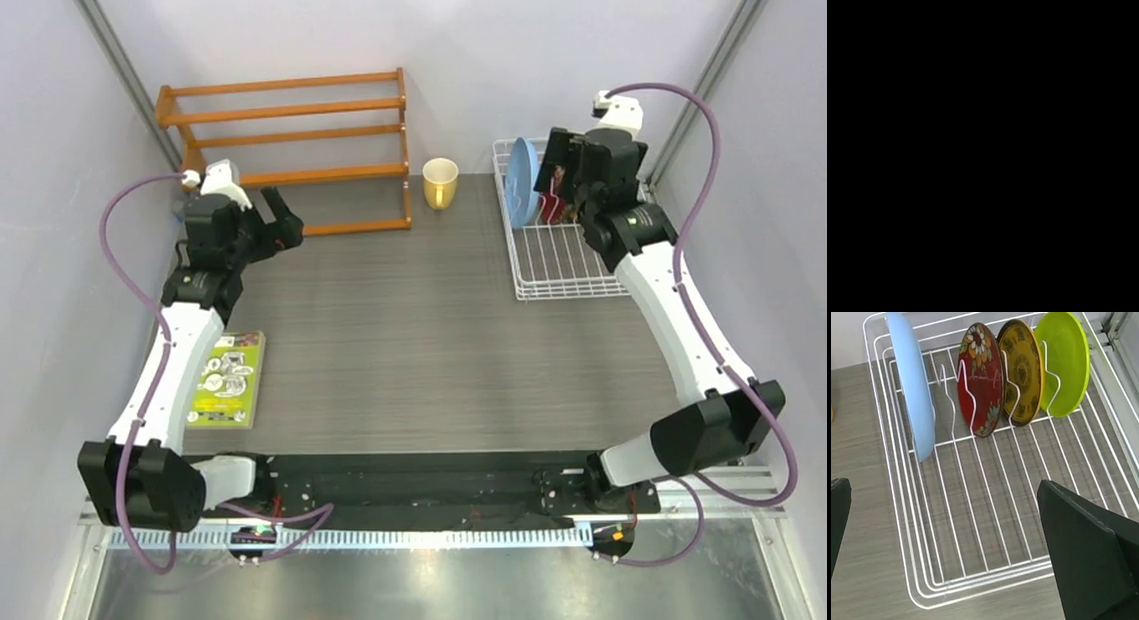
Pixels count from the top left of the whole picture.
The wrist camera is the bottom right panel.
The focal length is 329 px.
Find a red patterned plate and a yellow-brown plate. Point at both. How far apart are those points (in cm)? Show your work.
Red patterned plate: pixel (980, 380), depth ≈ 46.9 cm
Yellow-brown plate: pixel (1021, 371), depth ≈ 47.4 cm
Gap across the image ≈ 6.2 cm
Depth gap = 47.4 − 46.9 = 0.5 cm
Straight-line distance = √(gap across the image² + depth gap²) = √(6.2² + 0.5²) = 6.2 cm
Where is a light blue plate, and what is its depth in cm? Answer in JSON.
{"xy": [911, 383], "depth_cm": 35.1}
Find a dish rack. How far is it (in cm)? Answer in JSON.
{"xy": [967, 595], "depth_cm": 43.7}
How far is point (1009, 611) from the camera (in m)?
0.426
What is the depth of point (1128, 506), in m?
0.463
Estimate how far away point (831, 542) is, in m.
0.126
